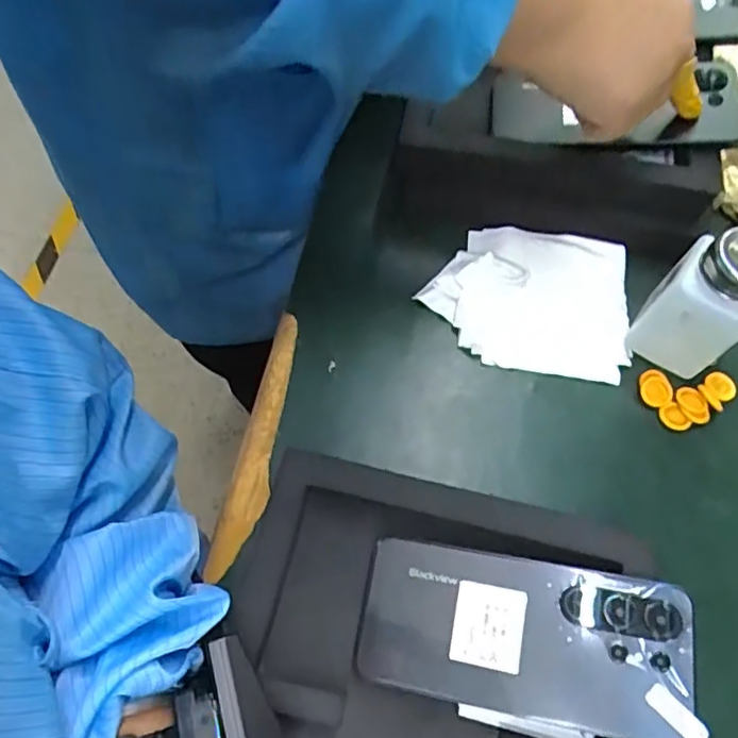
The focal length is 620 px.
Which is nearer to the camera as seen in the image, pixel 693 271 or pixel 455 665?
pixel 455 665

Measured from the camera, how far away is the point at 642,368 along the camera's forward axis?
16.86 inches

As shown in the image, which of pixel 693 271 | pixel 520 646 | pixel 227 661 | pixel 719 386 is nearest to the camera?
pixel 227 661

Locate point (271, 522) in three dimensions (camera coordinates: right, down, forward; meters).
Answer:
(-0.057, 0.091, 0.364)

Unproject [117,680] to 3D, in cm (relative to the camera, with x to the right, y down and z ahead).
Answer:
(-10.4, 12.9, 25.6)

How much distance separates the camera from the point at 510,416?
0.41 m

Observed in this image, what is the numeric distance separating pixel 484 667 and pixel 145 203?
426 mm

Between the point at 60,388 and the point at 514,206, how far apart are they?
0.33m

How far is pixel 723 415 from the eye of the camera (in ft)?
1.35

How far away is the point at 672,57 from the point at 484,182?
13.1 centimetres

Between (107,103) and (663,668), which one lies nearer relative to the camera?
(663,668)

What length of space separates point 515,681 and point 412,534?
0.09 m

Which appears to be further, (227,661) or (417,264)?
(417,264)

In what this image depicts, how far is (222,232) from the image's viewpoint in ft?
1.80

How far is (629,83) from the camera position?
1.174 ft

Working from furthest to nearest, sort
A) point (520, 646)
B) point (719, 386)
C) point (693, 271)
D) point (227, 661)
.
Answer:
point (719, 386) > point (693, 271) > point (520, 646) > point (227, 661)

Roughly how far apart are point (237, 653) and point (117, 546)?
78mm

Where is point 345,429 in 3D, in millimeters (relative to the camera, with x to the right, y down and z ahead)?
(-16, 41, 419)

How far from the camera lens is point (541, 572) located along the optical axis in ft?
1.11

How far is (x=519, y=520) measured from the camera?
1.164 feet

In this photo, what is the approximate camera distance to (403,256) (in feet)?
1.57

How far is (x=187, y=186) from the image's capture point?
0.48 meters

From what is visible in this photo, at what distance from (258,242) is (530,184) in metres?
0.25
